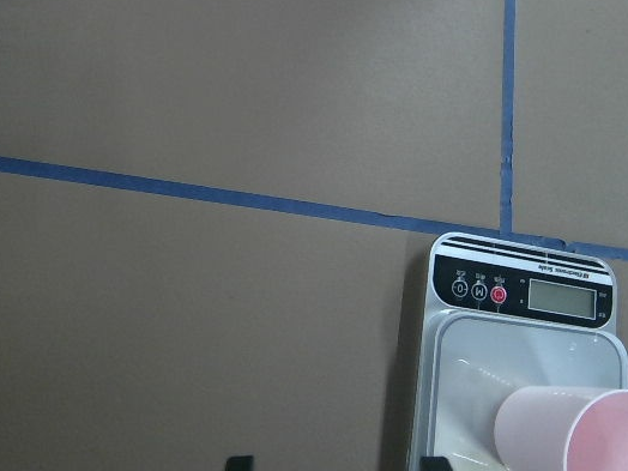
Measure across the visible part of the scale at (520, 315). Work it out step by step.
Physical size: about 14.6 cm
Edges: (421, 350), (627, 372)
Size in the image = sqrt((627 - 421)^2 + (372 - 350)^2) = 207 px
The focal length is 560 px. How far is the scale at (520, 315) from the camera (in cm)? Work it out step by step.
Depth = focal length * physical size / size in the image = 560 * 14.6 / 207 = 39.5 cm
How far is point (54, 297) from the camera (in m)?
0.35
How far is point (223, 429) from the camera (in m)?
0.36
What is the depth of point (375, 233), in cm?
40.2
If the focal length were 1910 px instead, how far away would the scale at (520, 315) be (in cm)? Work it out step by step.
Depth = focal length * physical size / size in the image = 1910 * 14.6 / 207 = 134.7 cm
